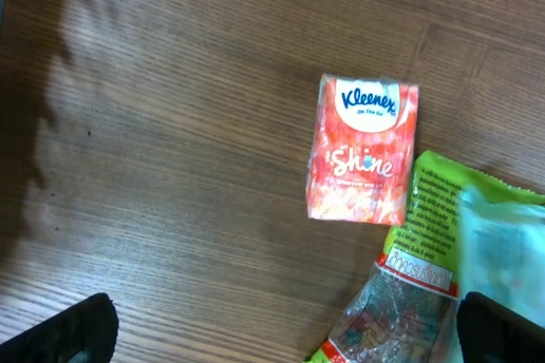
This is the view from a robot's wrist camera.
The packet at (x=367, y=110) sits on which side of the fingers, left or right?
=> right
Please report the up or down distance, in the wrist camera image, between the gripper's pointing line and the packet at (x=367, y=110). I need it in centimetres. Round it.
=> 3 centimeters up
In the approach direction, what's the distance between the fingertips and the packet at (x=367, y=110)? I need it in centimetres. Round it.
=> approximately 10 centimeters
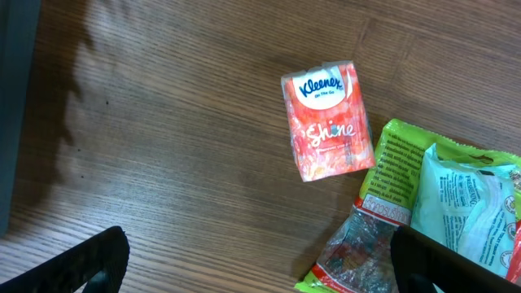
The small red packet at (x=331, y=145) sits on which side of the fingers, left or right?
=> right
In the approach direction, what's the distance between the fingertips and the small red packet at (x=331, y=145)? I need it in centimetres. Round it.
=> approximately 9 centimeters
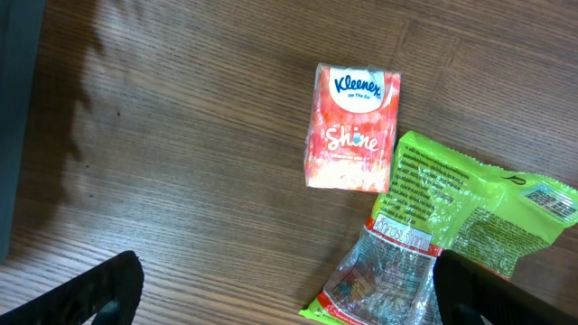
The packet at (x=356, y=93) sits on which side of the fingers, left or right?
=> right
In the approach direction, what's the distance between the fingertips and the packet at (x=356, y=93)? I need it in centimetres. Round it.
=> approximately 10 centimeters
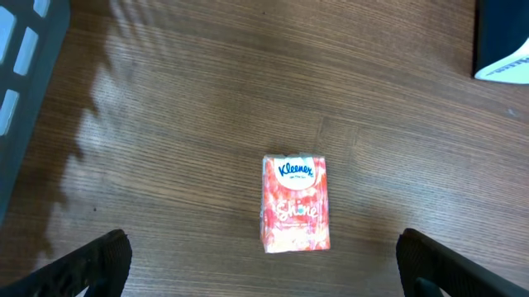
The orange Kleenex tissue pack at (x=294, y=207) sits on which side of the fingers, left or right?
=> right
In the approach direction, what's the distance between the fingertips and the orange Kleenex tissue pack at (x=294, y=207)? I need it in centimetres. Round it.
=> approximately 10 centimeters
